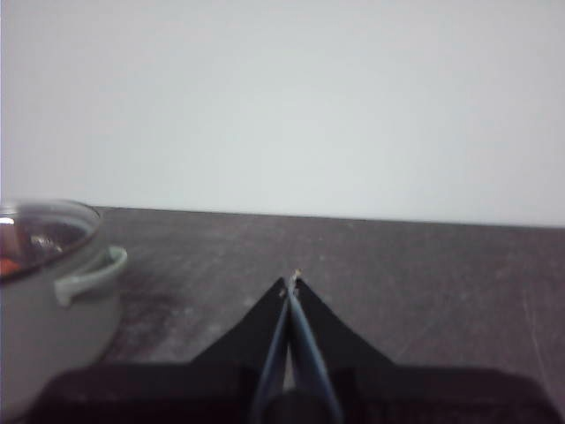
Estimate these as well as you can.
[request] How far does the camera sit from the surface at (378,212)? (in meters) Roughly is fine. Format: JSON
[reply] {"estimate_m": 0.80}
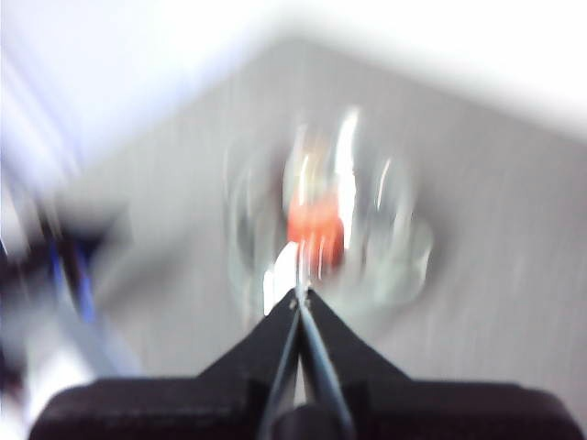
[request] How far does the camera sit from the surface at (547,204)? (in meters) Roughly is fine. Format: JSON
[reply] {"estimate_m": 0.63}
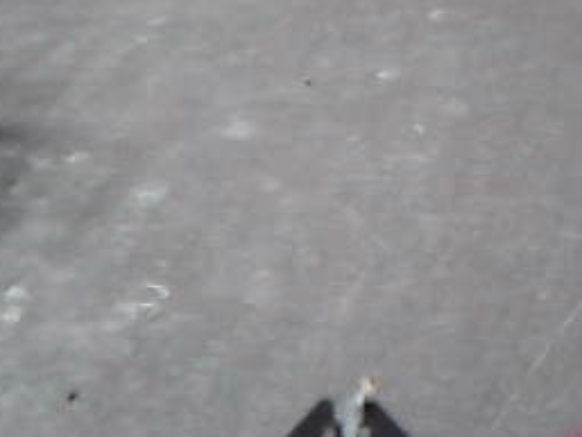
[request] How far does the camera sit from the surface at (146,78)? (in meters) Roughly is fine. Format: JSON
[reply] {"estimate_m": 0.54}
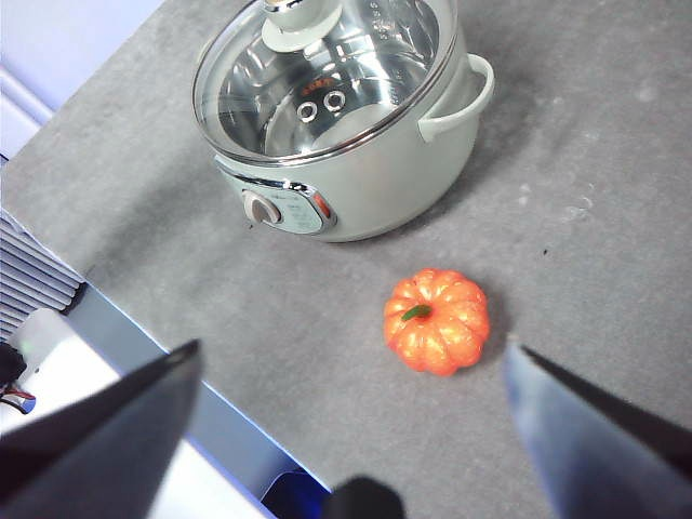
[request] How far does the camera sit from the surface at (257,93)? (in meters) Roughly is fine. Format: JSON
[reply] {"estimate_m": 0.51}
